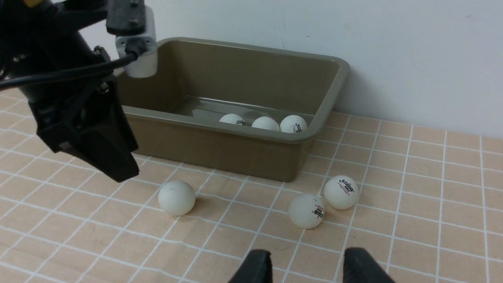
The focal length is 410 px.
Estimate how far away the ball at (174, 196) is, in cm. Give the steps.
Actual size ≈ 4.0 cm
Opposite edges: (160, 190), (193, 205)
Apparent size = √((193 − 160)² + (205 − 190)²) = 36 px
Distance = focal length × actual size / apparent size = 410 × 4.0 / 36 = 45.6 cm
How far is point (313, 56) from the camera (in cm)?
61.3
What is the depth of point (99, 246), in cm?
44.8
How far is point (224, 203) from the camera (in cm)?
49.9
